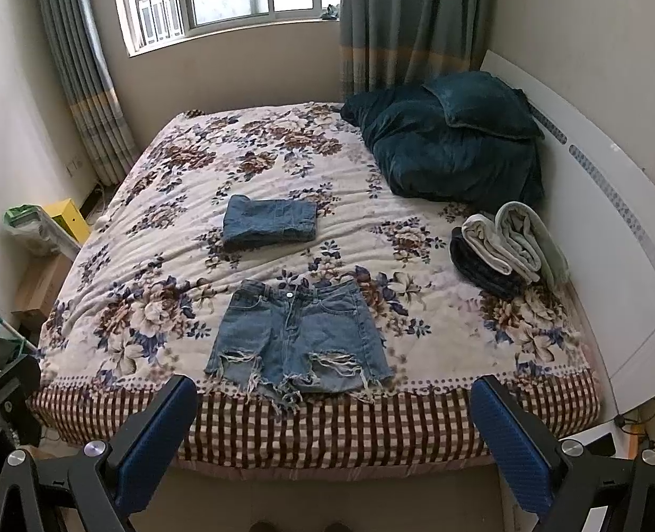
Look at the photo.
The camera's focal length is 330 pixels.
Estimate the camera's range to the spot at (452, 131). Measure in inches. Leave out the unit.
42.9

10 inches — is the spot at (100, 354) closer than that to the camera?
no

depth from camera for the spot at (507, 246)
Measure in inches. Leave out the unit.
35.3

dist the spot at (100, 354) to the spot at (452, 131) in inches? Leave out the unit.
55.6

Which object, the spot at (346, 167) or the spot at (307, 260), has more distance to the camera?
spot at (346, 167)

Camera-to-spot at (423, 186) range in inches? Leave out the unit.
44.7

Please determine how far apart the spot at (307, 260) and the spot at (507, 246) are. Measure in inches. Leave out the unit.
24.8

